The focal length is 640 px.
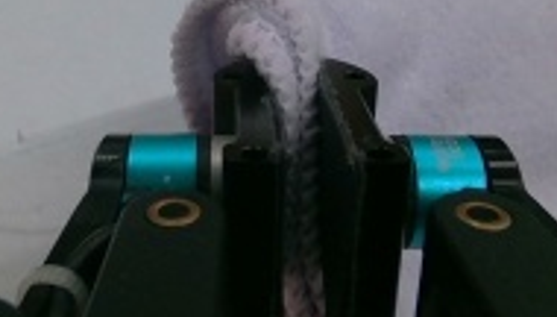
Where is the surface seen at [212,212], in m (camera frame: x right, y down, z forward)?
(-0.007, 0.006, 0.069)

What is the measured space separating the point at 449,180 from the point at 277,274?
0.081ft

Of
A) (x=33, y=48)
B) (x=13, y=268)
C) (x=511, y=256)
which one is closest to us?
(x=511, y=256)

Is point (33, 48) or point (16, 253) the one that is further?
point (33, 48)

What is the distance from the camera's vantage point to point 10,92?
0.162 meters

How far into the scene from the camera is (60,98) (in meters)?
0.166

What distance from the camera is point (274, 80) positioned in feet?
0.303

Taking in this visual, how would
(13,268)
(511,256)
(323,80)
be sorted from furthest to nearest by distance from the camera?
(13,268)
(323,80)
(511,256)

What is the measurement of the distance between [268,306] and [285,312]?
0.011 m

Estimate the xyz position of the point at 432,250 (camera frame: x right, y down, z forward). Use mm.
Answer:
(17, 10, 74)

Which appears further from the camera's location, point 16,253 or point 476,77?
point 476,77

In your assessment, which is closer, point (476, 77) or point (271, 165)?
point (271, 165)

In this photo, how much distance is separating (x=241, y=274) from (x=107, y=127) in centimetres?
9.6

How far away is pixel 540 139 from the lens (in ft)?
0.666

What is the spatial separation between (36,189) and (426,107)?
4.21 inches

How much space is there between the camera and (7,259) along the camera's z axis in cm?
13.9

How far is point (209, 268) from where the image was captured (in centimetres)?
6.2

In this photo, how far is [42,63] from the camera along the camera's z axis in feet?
0.559

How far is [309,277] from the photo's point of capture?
93 mm

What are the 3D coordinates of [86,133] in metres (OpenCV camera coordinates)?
(-0.050, -0.007, 0.163)

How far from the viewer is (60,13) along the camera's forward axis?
182 millimetres

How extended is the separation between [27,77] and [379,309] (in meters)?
0.122

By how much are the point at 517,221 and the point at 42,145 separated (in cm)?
12.0
